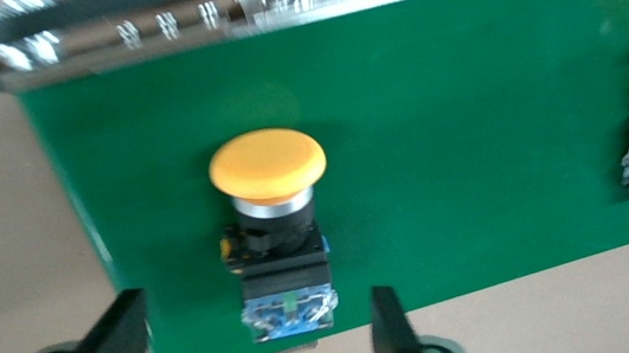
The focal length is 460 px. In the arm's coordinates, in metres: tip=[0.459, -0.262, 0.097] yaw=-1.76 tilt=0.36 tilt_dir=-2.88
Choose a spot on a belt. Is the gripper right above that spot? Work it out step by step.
Belt: pixel (463, 126)
Going straight down, the gripper lands at: (256, 278)
Offset right in the picture ≈ 0.088 m
Offset up in the picture ≈ 0.049 m
Picture right, in the arm's axes = (cos(yaw), sin(yaw)) = (cos(-1.76), sin(-1.76)) = (-0.188, -0.982)
Picture up, in the arm's axes = (-sin(yaw), cos(yaw)) = (0.982, -0.188)
Move = offset right × picture right + offset up × picture up = 0.088 × (-0.188, -0.982) + 0.049 × (0.982, -0.188) = (0.032, -0.096) m
New position = tip + move = (0.459, -0.262) + (0.032, -0.096) = (0.491, -0.358) m
Length of the move = √(0.032² + (-0.096)²) = 0.101 m
Lined up (within 0.02 m)? 0.101 ≥ 0.02, so no
